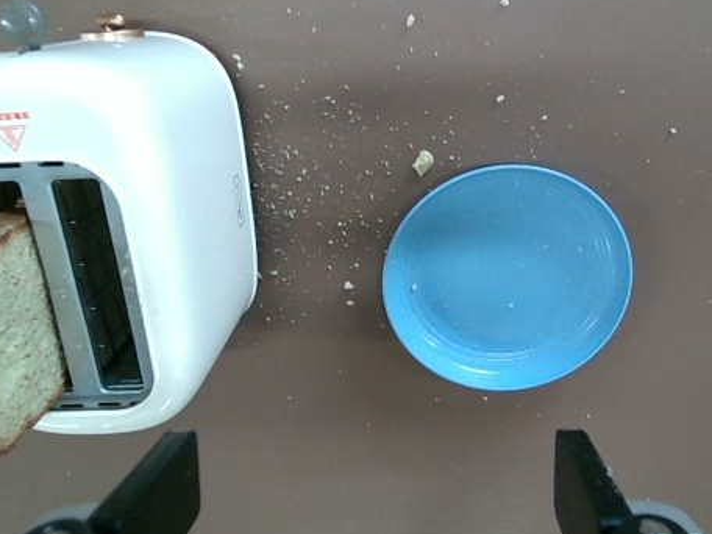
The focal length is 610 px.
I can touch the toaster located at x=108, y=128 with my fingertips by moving 5.6 in to the left, 3.6 in up and 5.5 in forward.
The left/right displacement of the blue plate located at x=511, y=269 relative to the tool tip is 3.4 in to the right.
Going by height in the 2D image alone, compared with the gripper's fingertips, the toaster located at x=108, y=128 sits higher.
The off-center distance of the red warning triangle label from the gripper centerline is 7.4 in to the left.
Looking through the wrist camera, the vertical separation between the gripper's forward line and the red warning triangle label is 3.5 in up.
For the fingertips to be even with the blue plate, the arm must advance 12.9 in.
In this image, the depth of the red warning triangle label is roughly 11.6 in.
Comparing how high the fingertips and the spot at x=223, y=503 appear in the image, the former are higher.
